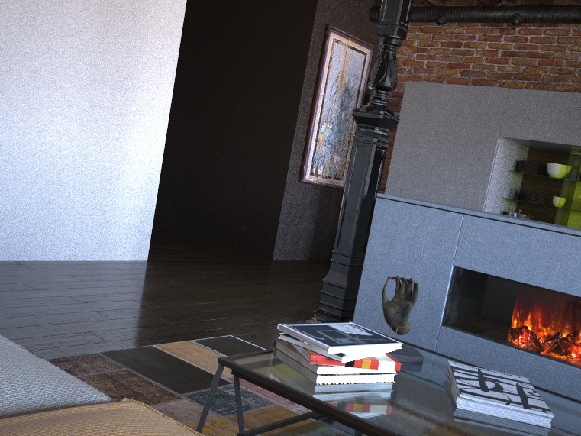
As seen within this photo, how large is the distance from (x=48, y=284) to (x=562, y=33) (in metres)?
4.69

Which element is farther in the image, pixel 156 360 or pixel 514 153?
pixel 514 153

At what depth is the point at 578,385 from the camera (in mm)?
2841

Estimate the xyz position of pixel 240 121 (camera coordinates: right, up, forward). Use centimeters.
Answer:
(-49, 95, 668)

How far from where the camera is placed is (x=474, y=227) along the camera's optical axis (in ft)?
10.4

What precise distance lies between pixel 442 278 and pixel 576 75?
11.3 ft

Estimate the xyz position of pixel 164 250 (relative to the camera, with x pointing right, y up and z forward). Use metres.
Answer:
(-1.08, -0.28, 5.79)

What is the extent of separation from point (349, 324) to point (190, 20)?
19.6ft

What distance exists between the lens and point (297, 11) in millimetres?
6310

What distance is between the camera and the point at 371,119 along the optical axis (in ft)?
12.2

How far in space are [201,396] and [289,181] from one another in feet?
13.1

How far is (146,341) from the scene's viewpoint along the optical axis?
3069 mm

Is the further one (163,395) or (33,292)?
(33,292)

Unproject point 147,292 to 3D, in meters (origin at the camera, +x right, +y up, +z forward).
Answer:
(-0.87, -0.45, 4.09)

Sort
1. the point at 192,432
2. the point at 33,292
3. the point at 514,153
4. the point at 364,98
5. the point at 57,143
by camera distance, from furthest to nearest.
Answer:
the point at 364,98 > the point at 514,153 > the point at 57,143 > the point at 33,292 > the point at 192,432

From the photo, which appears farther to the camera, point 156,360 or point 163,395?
point 156,360

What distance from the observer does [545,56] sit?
6.01 metres

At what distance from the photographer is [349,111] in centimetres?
677

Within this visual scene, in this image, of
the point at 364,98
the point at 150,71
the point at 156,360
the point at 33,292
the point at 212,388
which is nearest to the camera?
the point at 212,388

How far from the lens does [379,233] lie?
3.47m

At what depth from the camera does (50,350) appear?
2.72 meters

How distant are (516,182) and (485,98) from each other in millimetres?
869

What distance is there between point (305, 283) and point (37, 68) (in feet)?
8.22
